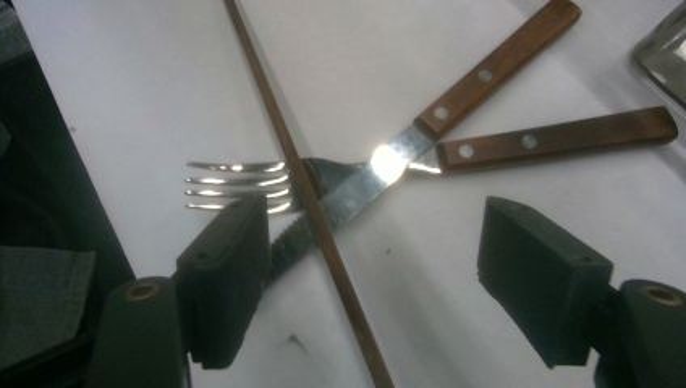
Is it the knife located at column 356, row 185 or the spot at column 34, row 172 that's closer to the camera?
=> the knife located at column 356, row 185
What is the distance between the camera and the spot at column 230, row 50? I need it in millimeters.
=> 178 millimeters
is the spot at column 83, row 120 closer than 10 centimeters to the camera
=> no
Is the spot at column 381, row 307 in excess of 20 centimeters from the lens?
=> no
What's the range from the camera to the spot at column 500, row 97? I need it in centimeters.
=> 16.3 centimeters
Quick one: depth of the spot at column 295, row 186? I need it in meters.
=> 0.156 meters
